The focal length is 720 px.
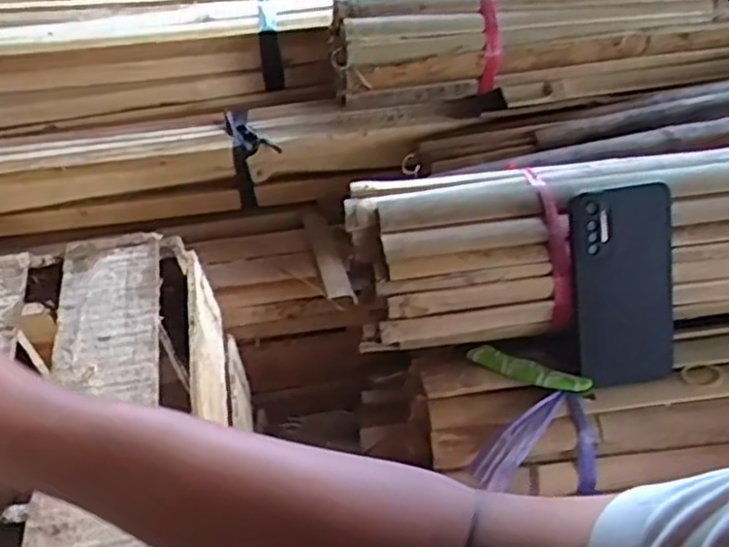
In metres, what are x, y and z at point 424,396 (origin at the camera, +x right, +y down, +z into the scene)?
(0.049, 0.102, 0.603)

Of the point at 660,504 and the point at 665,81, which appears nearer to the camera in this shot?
the point at 660,504

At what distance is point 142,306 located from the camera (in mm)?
550

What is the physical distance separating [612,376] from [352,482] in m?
0.344

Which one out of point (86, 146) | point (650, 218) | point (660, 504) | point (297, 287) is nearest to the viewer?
point (660, 504)

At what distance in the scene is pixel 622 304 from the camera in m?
0.597

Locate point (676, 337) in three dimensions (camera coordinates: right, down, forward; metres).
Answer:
(0.269, 0.056, 0.635)

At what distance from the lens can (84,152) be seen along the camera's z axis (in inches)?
34.10

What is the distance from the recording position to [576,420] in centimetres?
58.3

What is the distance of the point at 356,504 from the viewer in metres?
0.359

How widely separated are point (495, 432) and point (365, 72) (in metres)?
0.423

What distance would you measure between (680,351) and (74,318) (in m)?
0.499

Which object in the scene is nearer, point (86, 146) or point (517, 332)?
point (517, 332)

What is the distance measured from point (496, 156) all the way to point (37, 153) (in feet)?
1.802

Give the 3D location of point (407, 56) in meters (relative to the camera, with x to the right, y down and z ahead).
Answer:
(0.048, -0.243, 0.811)

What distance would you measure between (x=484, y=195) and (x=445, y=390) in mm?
166

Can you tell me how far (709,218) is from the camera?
595 mm

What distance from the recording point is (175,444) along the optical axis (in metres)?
0.317

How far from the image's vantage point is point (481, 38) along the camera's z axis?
80.4 cm

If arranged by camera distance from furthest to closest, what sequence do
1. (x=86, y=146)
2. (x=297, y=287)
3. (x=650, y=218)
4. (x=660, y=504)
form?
1. (x=86, y=146)
2. (x=297, y=287)
3. (x=650, y=218)
4. (x=660, y=504)

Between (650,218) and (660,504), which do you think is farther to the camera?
(650,218)

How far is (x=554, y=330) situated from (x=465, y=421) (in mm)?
107

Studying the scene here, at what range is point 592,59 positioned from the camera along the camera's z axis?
84.9cm
